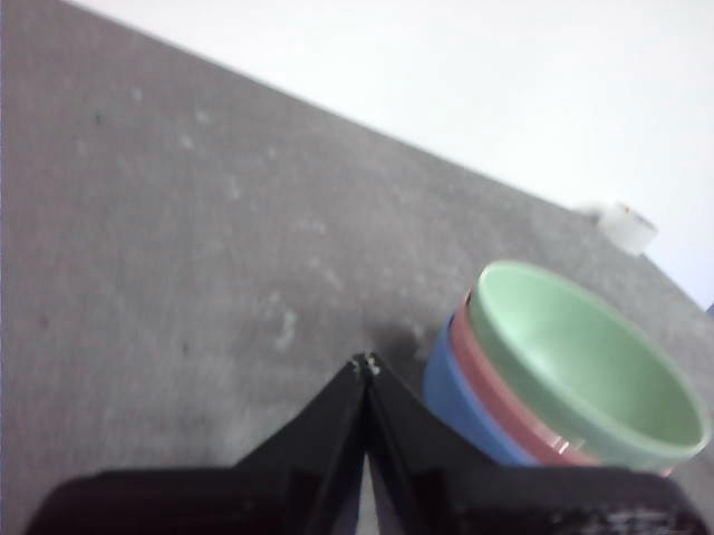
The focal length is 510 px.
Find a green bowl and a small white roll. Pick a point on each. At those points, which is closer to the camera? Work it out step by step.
Green bowl: pixel (579, 362), depth ≈ 36.6 cm
Small white roll: pixel (625, 226), depth ≈ 105.2 cm
Comparison: 36.6 < 105.2
Closer to the camera: green bowl
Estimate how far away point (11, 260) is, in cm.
29.3
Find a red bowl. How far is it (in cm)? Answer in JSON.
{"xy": [495, 391], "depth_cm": 25.1}
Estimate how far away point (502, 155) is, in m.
0.97
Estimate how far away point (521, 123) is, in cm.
92.9
